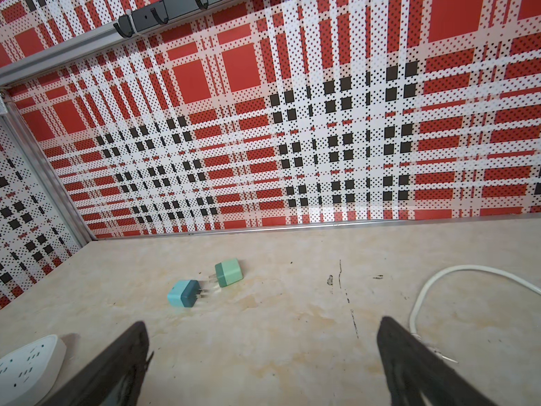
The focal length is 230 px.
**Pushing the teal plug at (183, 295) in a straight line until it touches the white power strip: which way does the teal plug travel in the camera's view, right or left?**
left

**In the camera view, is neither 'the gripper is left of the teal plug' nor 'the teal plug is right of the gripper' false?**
no

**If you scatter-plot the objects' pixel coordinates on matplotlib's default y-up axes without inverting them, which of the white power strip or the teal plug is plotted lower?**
the teal plug

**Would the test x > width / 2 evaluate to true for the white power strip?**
no

